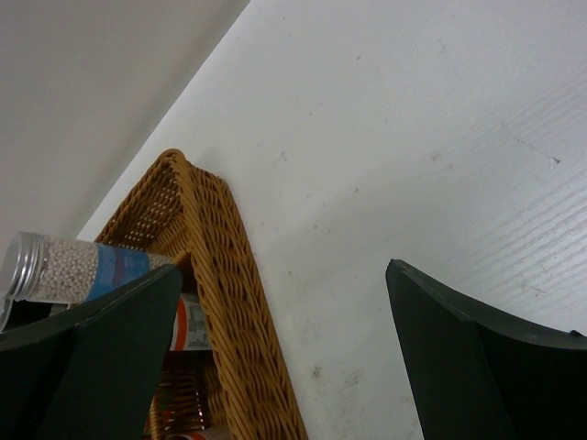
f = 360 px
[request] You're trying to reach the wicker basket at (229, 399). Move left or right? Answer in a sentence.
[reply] Aligning the TCP with the wicker basket at (229, 399) requires a shift to the left.
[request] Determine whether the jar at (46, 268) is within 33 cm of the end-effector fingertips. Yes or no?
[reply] Yes.
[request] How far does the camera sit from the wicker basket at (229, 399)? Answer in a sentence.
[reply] The estimated depth of the wicker basket at (229, 399) from the camera is 22.6 cm.
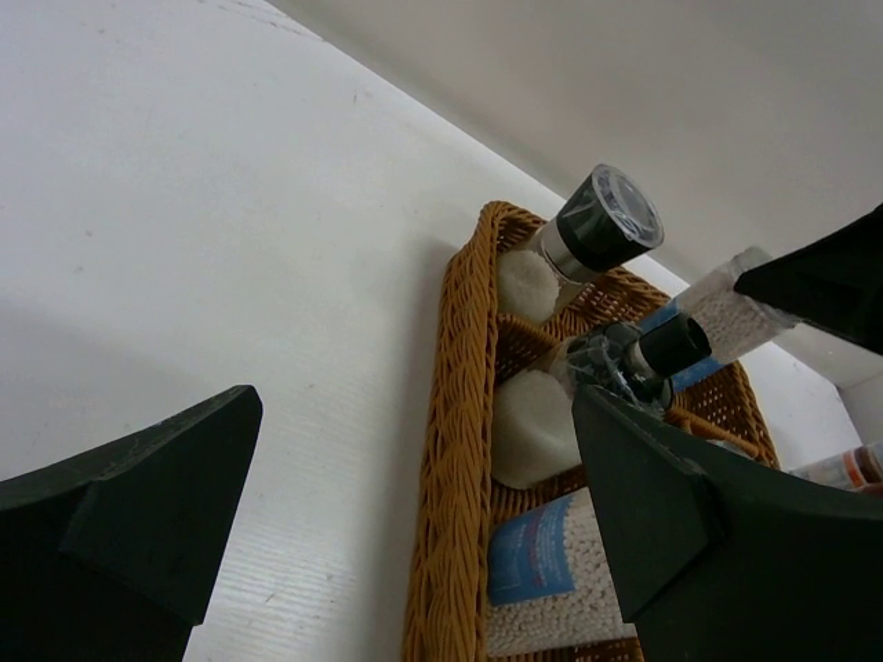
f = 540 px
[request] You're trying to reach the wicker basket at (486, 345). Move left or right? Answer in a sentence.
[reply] Aligning the TCP with the wicker basket at (486, 345) requires a shift to the right.
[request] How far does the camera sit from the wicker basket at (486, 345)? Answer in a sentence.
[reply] The estimated depth of the wicker basket at (486, 345) from the camera is 31.3 cm.
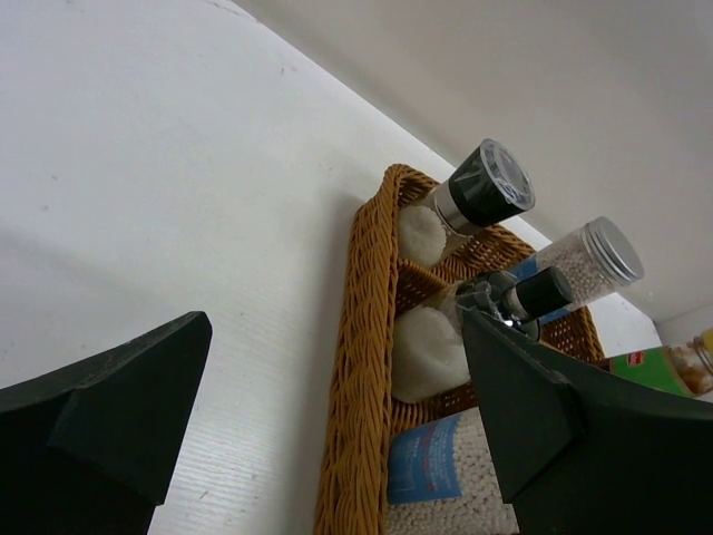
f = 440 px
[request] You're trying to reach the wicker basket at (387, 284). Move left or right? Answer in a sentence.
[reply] Aligning the TCP with the wicker basket at (387, 284) requires a shift to the right.
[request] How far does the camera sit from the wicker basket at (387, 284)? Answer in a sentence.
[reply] The estimated depth of the wicker basket at (387, 284) from the camera is 29.6 cm.
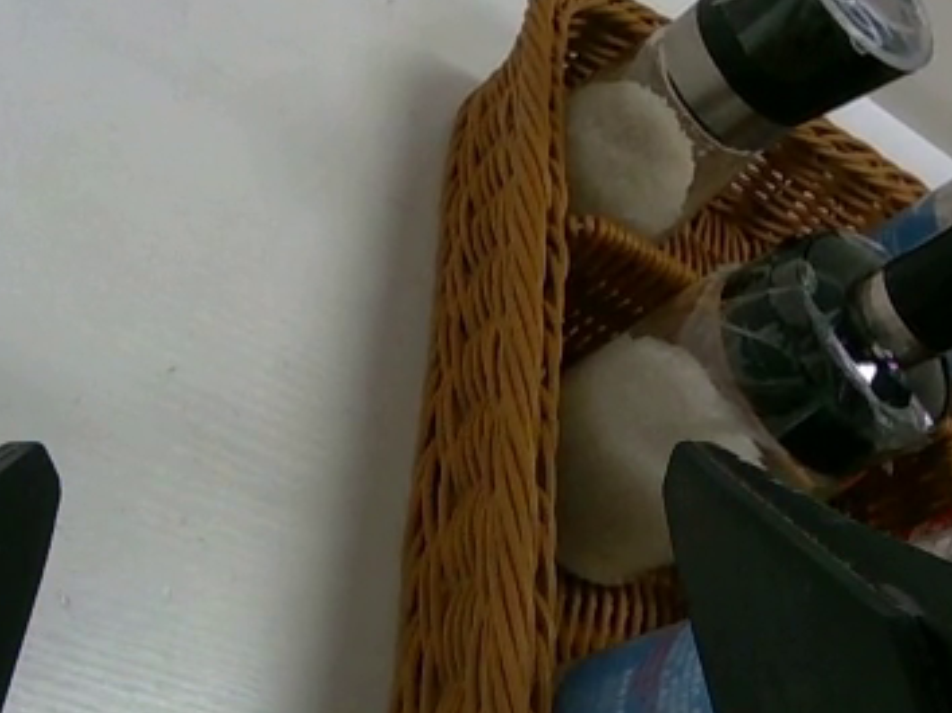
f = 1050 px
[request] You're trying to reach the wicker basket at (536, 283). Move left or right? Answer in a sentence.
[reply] Aligning the TCP with the wicker basket at (536, 283) requires a shift to the right.
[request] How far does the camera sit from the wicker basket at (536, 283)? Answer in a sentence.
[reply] The estimated depth of the wicker basket at (536, 283) from the camera is 27.6 cm.
